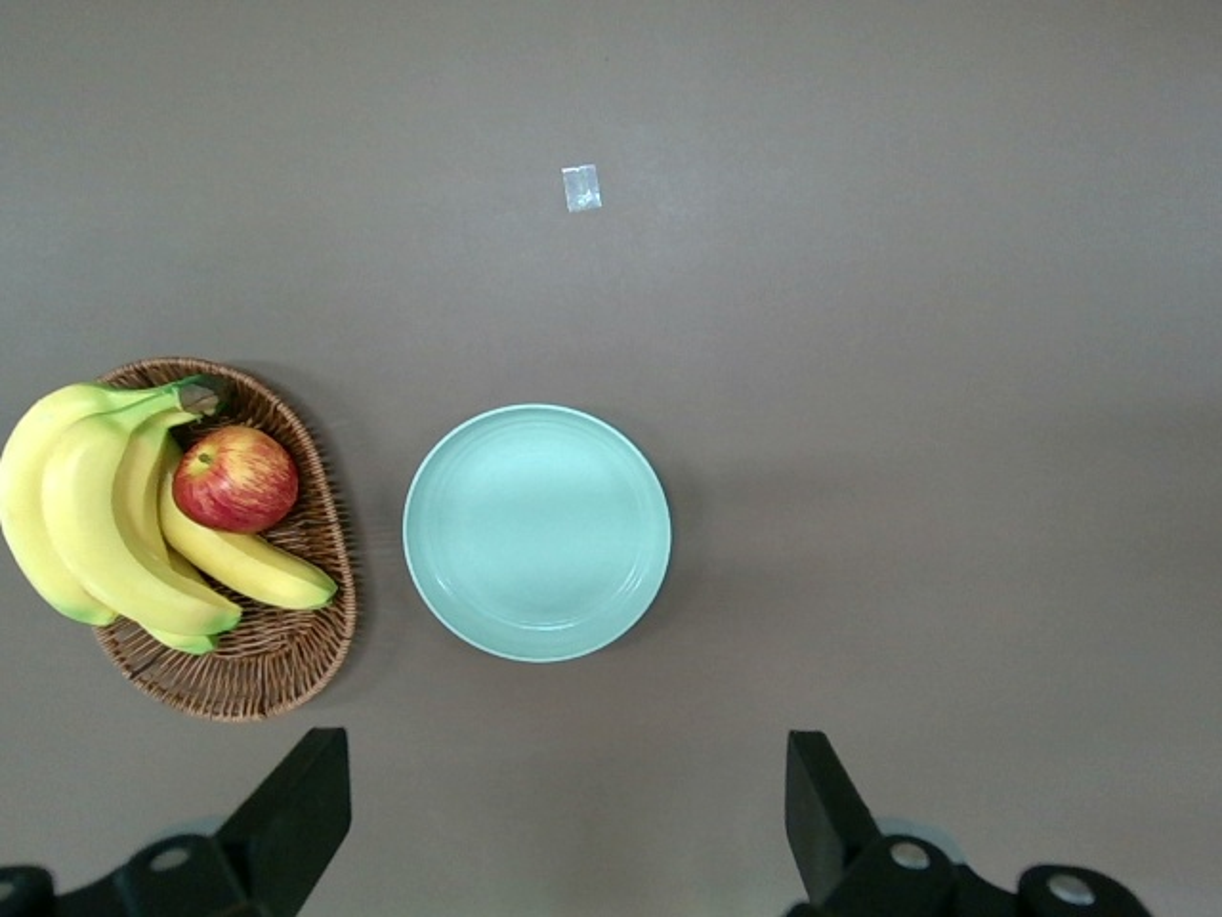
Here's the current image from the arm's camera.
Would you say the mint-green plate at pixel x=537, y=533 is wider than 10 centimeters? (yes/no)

yes

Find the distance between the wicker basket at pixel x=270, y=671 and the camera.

58.1 centimeters

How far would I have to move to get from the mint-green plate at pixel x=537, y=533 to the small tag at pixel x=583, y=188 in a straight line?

25.4 centimeters

